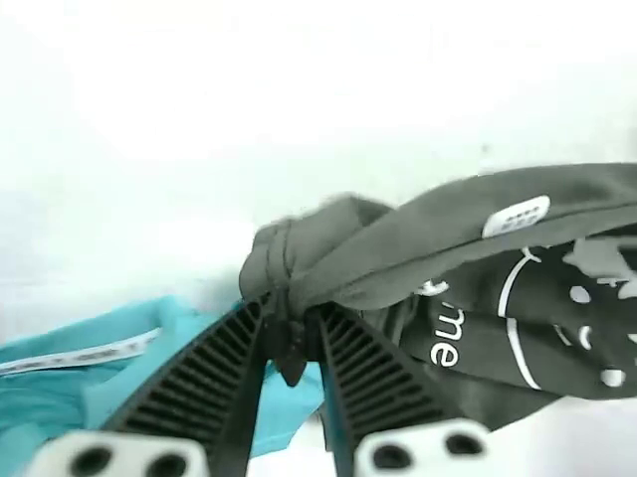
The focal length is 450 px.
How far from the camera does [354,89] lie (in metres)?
0.24

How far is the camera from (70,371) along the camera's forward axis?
0.27 metres

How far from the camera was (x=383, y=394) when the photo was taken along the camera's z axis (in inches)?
3.48

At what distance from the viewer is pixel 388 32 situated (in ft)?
0.78

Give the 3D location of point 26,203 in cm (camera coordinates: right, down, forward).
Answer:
(-17.3, -2.1, 26.7)

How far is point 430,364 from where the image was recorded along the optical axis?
0.23 metres

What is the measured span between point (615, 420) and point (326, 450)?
0.16 meters

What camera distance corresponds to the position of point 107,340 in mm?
256

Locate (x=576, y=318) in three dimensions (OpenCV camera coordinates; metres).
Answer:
(0.123, 0.038, 0.215)

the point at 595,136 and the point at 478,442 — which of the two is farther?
the point at 595,136

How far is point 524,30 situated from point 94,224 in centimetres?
25.8

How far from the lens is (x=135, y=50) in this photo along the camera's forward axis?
9.90 inches

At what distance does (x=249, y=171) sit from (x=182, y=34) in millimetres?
83

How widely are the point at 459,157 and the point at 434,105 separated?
0.03m

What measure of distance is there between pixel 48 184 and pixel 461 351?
250 mm

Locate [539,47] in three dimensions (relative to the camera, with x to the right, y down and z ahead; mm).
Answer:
(113, -97, 230)

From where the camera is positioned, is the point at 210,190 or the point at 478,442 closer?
the point at 478,442

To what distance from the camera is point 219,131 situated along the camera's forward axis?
0.25 m

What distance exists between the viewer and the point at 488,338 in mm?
226

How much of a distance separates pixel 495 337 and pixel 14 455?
0.25 metres

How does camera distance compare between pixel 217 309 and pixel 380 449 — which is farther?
pixel 217 309
